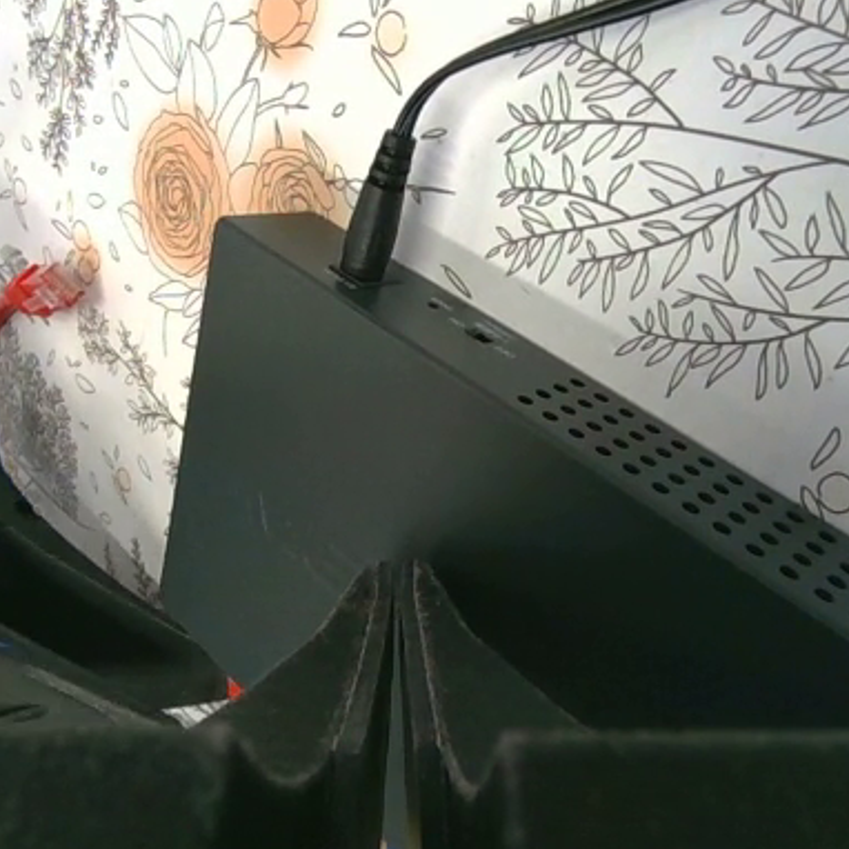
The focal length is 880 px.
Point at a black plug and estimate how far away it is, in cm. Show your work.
Pixel: (376, 214)
Edge pixels: (358, 283), (399, 133)
Apparent span = sqrt((399 - 358)**2 + (283 - 133)**2) = 156 px
Real span ~ 2.6 cm
Depth = focal length * real span / apparent span = 880 * 2.6 / 156 = 14.7 cm
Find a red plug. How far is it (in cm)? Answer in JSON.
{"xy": [41, 292], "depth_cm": 24.3}
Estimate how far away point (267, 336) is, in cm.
16.2
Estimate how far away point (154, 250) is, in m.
0.224
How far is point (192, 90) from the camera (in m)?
0.200
